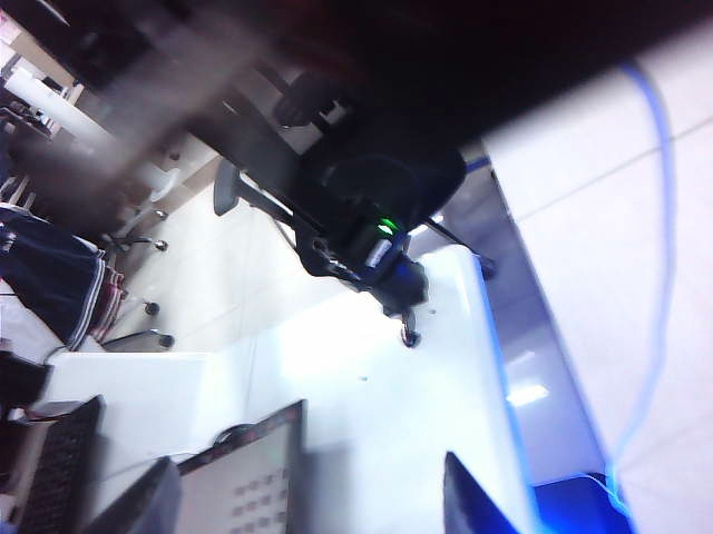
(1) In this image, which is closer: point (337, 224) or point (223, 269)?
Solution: Point (337, 224)
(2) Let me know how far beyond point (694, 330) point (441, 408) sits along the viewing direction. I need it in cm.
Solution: 9.9 centimetres
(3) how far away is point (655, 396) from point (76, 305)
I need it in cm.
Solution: 224.1 centimetres
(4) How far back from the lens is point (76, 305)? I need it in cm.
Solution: 211.8 centimetres
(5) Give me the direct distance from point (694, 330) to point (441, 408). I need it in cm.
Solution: 21.8 centimetres
